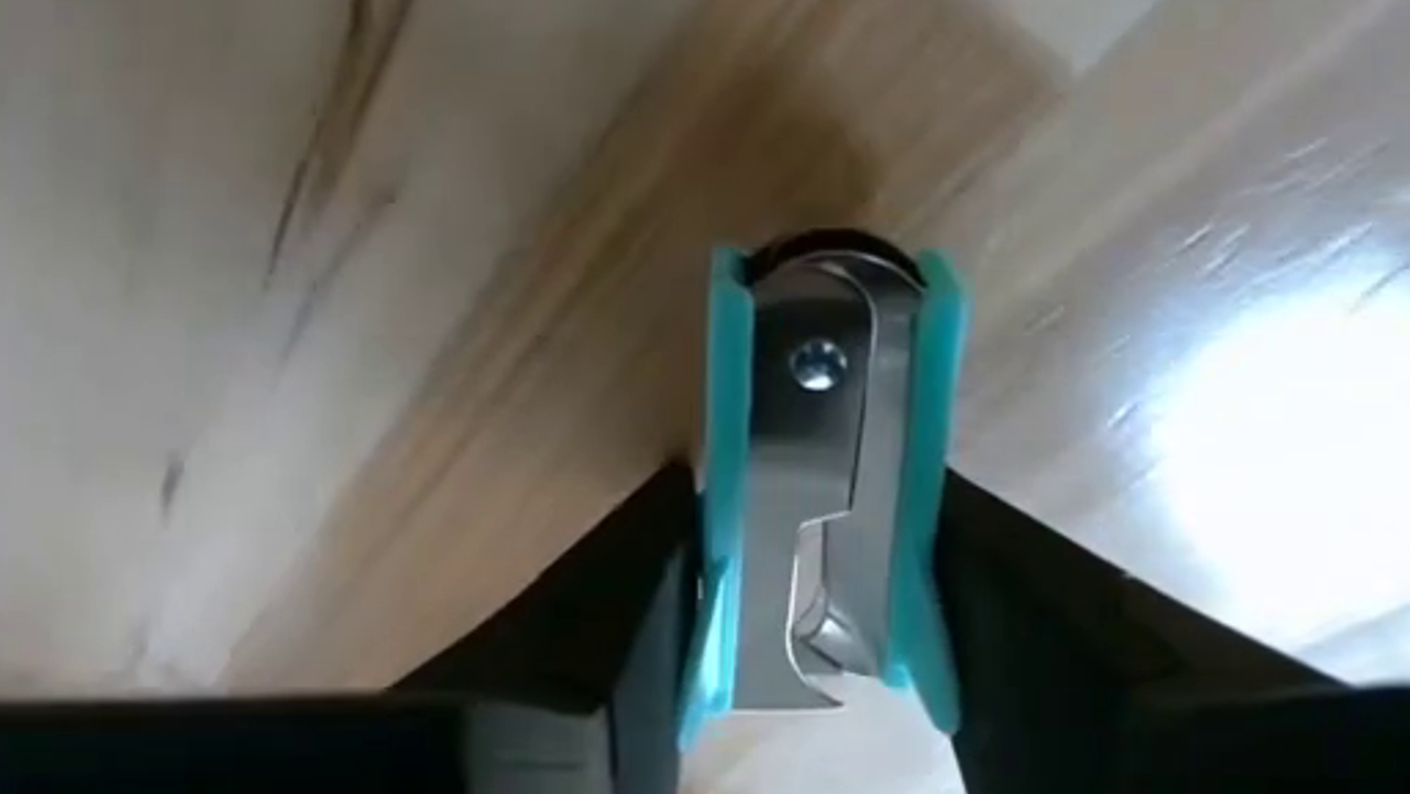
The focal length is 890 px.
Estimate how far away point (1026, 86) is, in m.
0.08
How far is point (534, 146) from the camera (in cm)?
8.6
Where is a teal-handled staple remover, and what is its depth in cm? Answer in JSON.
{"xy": [836, 314], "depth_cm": 7.8}
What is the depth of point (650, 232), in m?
0.09
